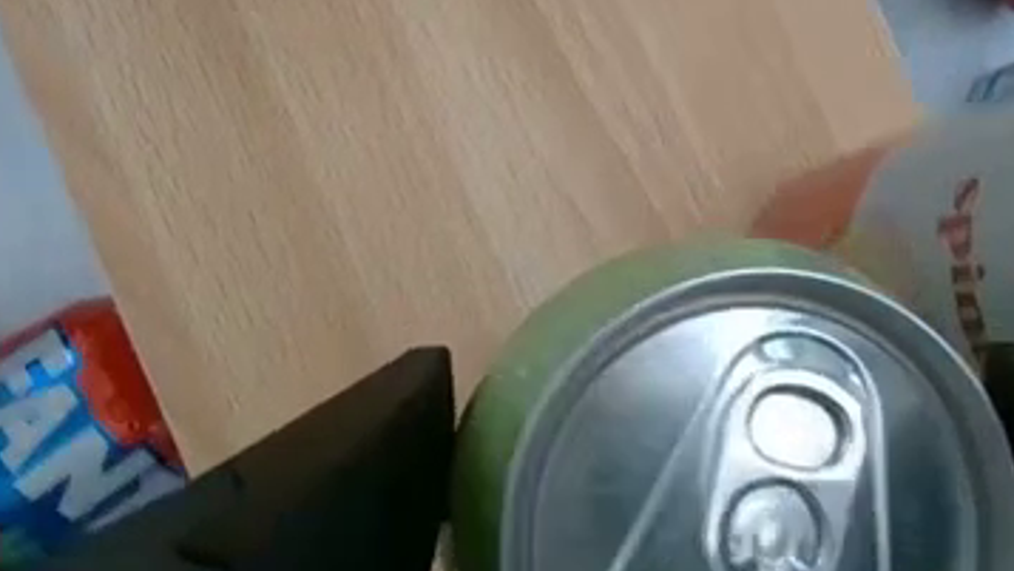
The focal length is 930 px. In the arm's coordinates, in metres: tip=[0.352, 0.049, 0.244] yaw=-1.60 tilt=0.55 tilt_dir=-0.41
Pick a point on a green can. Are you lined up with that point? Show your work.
Green can: at (725, 453)
Where the gripper would land: (726, 403)
Gap right in the picture ~ -0.006 m
Gap up in the picture ~ -0.004 m
Picture right, in the arm's axes = (cos(yaw), sin(yaw)) = (cos(-1.60), sin(-1.60)) = (-0.029, -1.000)
Picture up, in the arm's axes = (-sin(yaw), cos(yaw)) = (1.000, -0.029)
Move = gap right * picture right + gap up * picture up = -0.006 * (-0.029, -1.000) + (-0.004) * (1.000, -0.029) = (-0.004, 0.006) m
Goal = tip + move = (0.352, 0.049) + (-0.004, 0.006) = (0.348, 0.055) m
Length of the move = sqrt((-0.004)**2 + 0.006**2) = 0.007 m
Lined up (within 0.02 m)? 0.007 < 0.02, so yes
